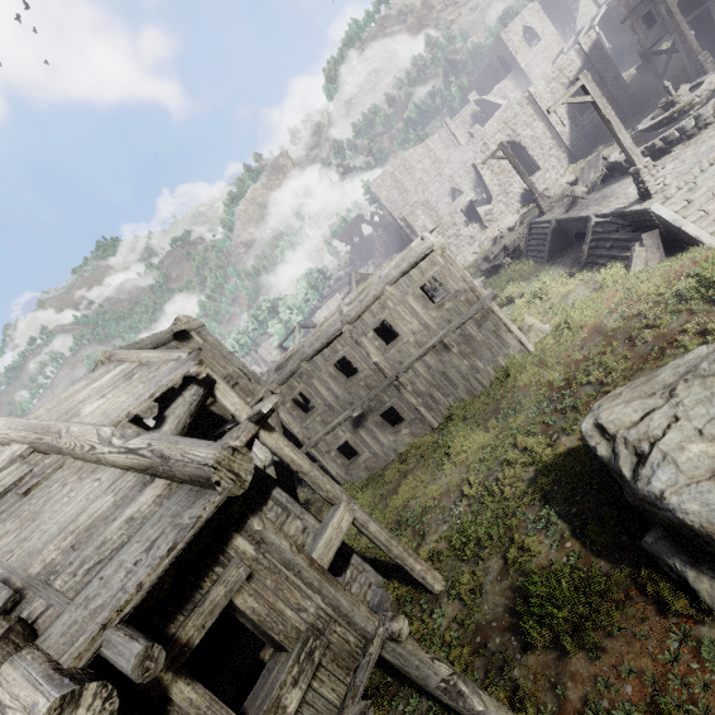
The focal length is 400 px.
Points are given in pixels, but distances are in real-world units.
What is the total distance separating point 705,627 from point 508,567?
3.49 meters

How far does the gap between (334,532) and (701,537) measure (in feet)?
19.6

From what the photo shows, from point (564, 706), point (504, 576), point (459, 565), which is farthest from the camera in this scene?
point (459, 565)

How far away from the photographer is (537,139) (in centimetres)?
3634

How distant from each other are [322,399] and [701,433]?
12317mm

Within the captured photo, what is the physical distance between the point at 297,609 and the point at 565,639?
4723mm

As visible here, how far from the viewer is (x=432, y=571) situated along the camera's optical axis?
918cm

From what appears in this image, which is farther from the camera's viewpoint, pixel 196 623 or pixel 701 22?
pixel 701 22

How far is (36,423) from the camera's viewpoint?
6565mm

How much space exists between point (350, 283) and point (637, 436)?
94.1 feet

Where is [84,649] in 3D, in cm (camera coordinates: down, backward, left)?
(227, -312, 212)

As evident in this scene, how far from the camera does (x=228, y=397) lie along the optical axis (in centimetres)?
817

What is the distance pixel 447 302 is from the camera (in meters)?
14.6

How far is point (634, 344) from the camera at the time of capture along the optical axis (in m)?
11.1

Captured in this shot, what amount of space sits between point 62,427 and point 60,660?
3907 mm

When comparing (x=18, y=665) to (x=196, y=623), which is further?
(x=196, y=623)

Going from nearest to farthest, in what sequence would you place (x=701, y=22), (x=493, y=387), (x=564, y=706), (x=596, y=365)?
(x=564, y=706) < (x=596, y=365) < (x=493, y=387) < (x=701, y=22)

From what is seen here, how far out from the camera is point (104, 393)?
25.2ft

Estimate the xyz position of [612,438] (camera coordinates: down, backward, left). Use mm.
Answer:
(1388, -6727, -4329)

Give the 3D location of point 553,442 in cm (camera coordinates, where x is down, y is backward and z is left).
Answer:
(218, -1014, -502)

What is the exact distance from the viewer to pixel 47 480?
556 cm

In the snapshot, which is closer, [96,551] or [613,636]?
[96,551]

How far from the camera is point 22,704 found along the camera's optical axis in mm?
2773
